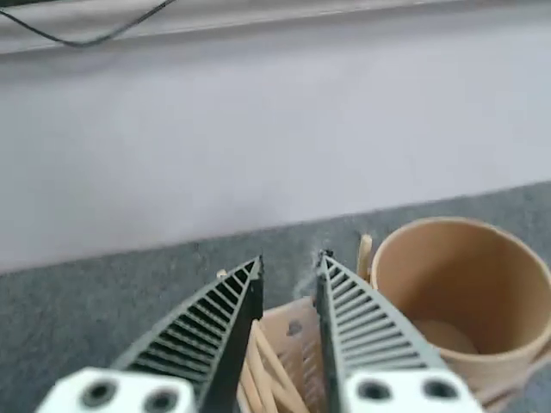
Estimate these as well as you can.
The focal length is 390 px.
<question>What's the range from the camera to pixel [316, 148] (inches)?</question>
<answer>16 inches.</answer>
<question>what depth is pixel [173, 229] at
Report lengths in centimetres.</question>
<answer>45 centimetres.</answer>
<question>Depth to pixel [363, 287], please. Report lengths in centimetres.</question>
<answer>11 centimetres.</answer>
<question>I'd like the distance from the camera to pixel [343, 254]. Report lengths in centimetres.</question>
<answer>42 centimetres.</answer>
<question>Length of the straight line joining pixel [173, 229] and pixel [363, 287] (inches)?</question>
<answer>15 inches.</answer>
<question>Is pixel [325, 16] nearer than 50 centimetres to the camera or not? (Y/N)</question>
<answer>Y.</answer>
